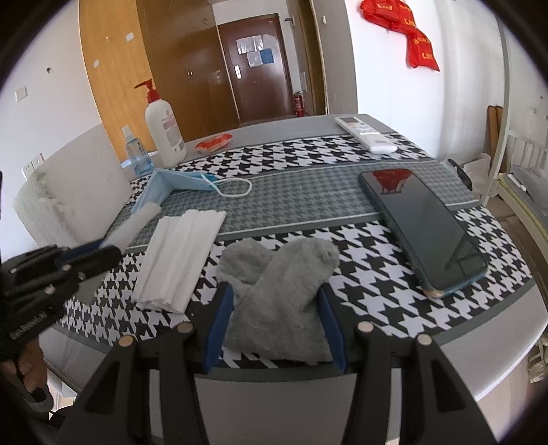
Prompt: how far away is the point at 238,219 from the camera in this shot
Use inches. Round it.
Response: 8 inches

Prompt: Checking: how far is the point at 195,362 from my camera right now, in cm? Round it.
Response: 6 centimetres

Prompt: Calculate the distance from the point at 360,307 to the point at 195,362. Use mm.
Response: 109 millimetres

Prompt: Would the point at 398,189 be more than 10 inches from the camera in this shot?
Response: nope

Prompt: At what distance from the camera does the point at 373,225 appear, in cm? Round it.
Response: 18 centimetres

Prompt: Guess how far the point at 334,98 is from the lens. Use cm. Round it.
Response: 144 centimetres

